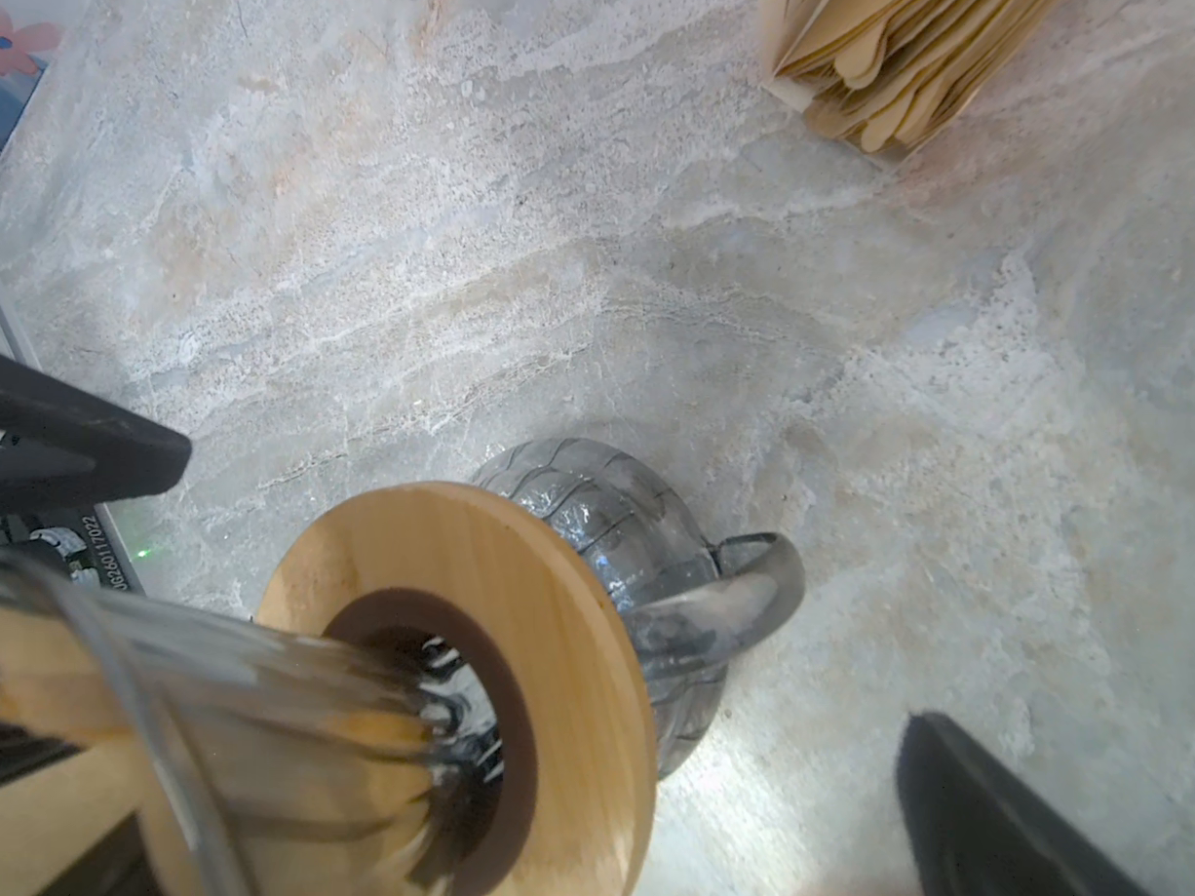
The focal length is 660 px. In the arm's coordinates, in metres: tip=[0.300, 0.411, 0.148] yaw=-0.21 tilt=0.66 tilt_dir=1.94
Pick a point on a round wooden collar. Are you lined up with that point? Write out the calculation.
Round wooden collar: at (419, 556)
Where the gripper would land if lowered vertically: (649, 677)
Offset right in the image ~ -0.049 m
Offset up in the image ~ 0.018 m
Image right, in the arm's axes = (cos(yaw), sin(yaw)) = (cos(-0.21), sin(-0.21)) = (0.978, -0.208)
Image up, in the arm's axes = (-sin(yaw), cos(yaw)) = (0.208, 0.978)
Move = offset right * image right + offset up * image up = -0.049 * (0.978, -0.208) + 0.018 * (0.208, 0.978) = (-0.044, 0.028) m
Target = tip + move = (0.300, 0.411) + (-0.044, 0.028) = (0.256, 0.439) m
Distance to move = sqrt((-0.044)**2 + 0.028**2) = 0.052 m
Lined up (within 0.02 m)? 0.052 >= 0.02, so no
